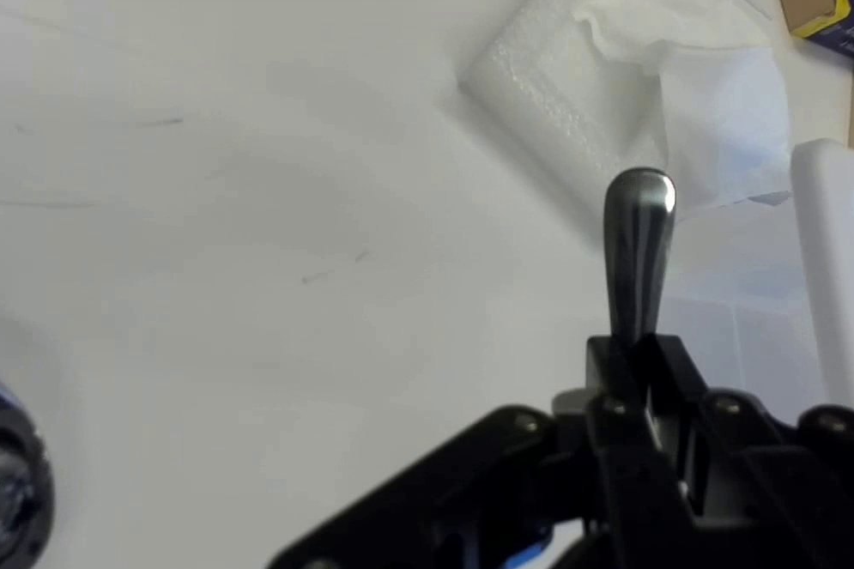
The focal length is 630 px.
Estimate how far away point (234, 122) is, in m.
0.241
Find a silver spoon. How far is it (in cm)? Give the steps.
Position in the image: (639, 247)
Edges: (632, 346), (642, 167)
Apparent size = sqrt((642 - 632)^2 + (346 - 167)^2) = 179 px
Actual size: about 4.8 cm
Distance = focal length * actual size / apparent size = 630 * 4.8 / 179 = 16.9 cm
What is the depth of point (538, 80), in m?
0.314
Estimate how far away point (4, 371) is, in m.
0.183
